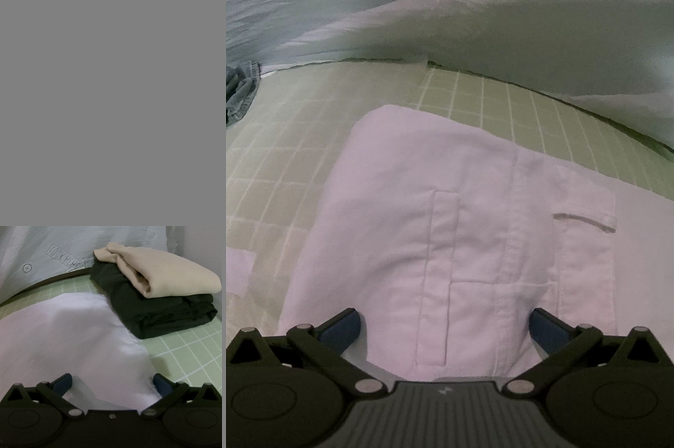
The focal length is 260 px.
[request] Which sits in front relative to the camera, the pale green mat at 256,178 or the white shirt at 445,213?
[reply] the white shirt
[request] which of the point at 358,218 and the point at 331,417 does the camera see from farther away
[reply] the point at 358,218
[request] Is the point at 399,71 in excess of 8.9 inches from the lens? (yes/no)
[reply] yes
[request] Looking at this photo, what's the depth of the point at 615,177, in inches?
[reply] 10.9 inches
[request] The point at 352,121 is how far from the camera, in inches?
[reply] 9.9 inches
